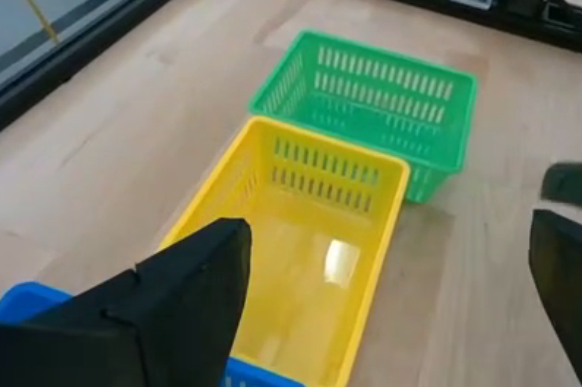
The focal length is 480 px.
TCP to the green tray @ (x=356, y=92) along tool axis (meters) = 0.312
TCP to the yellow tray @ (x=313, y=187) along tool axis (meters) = 0.213
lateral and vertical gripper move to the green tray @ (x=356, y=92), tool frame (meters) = 0.001 left; 0.045 down
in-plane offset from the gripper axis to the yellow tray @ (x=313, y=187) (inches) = 1.3 left; 3.6 down
